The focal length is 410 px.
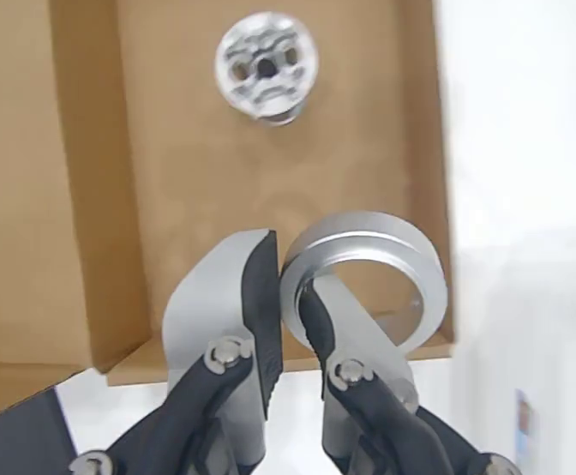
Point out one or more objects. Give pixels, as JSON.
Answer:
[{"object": "metal ring", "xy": [366, 236]}]

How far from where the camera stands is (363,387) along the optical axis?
0.086 metres

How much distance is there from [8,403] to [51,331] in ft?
0.171

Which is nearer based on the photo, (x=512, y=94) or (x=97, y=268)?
(x=97, y=268)

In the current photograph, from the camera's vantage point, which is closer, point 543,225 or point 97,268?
point 97,268

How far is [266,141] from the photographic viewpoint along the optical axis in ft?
0.978

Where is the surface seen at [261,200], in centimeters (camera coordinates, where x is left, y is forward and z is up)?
(1.9, 30.0, 2.7)

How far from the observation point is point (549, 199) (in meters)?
0.292

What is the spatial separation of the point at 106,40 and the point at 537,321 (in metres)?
0.365

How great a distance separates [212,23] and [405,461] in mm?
309

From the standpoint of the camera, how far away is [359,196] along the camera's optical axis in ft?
0.965

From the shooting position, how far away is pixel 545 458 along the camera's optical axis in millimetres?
295

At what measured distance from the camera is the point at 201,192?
11.93 inches

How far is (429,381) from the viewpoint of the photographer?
11.60 inches

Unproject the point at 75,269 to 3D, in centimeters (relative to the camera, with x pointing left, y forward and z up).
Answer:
(13.1, 24.4, -1.9)

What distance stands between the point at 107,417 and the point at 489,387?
29.4 cm

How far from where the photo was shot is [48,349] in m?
0.248
